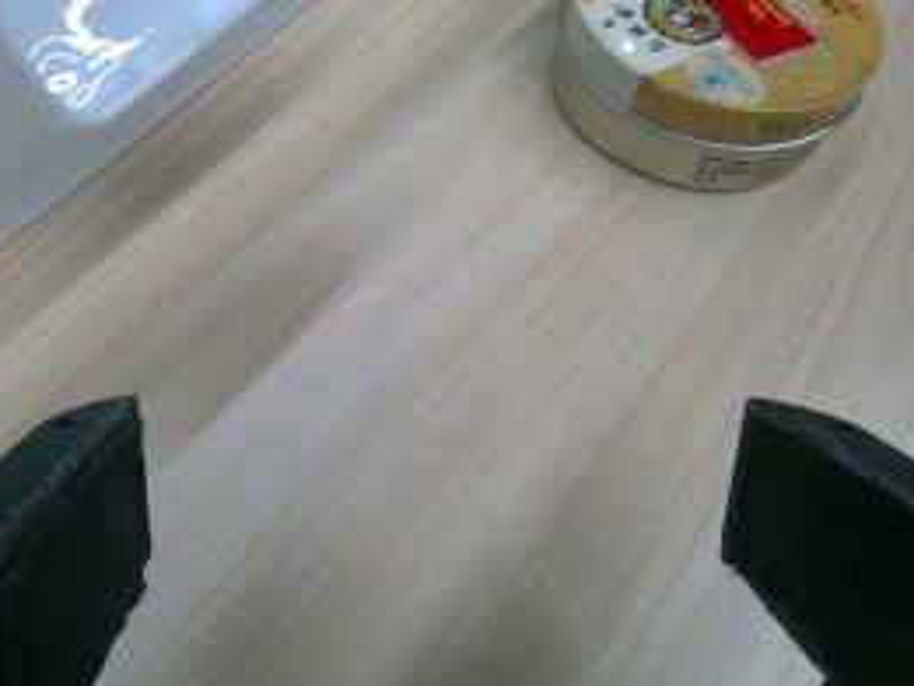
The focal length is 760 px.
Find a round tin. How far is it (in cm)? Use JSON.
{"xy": [712, 64], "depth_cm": 15.9}
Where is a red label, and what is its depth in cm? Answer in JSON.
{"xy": [761, 26], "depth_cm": 16.6}
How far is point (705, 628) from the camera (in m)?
0.13
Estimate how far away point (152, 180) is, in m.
0.17
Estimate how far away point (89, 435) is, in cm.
8.3
